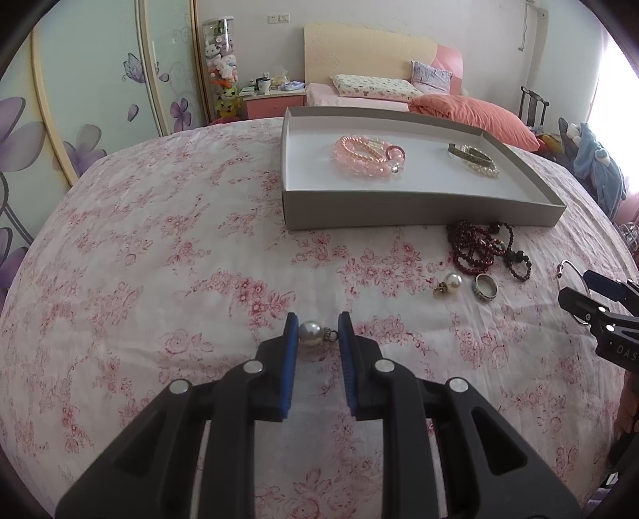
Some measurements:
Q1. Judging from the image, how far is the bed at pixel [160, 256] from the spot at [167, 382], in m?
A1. 0.098 m

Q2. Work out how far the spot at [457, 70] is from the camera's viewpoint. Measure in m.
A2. 1.491 m

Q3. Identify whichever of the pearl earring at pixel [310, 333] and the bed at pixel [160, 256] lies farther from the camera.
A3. The bed

